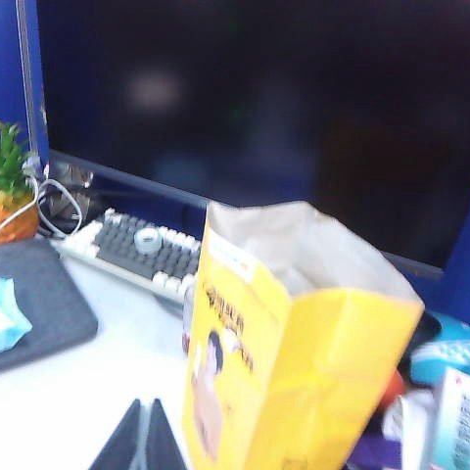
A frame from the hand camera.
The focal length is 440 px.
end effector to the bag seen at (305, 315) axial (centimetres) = 16
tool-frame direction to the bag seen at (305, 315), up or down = down
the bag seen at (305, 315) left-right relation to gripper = right
